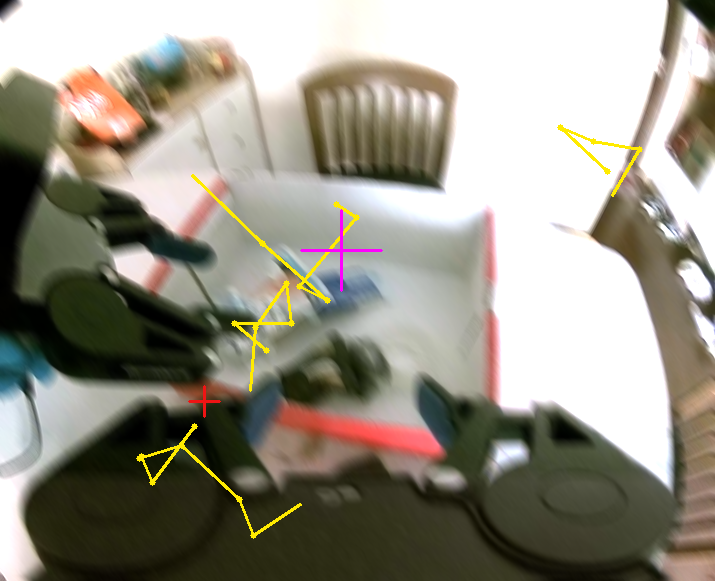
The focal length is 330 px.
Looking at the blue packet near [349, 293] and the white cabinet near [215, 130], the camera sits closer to the blue packet.
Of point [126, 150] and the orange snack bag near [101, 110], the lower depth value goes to the orange snack bag near [101, 110].
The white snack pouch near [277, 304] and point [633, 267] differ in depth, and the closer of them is the white snack pouch near [277, 304].
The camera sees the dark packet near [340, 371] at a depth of 10.5 in.
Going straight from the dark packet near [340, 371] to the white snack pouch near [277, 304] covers 3.7 in.
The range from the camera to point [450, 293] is 13.9 in.
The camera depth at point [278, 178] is 12.2 in.
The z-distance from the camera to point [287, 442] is 10.8 in.
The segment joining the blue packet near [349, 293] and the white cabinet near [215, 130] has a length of 32.4 in.
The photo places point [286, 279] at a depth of 12.6 in.
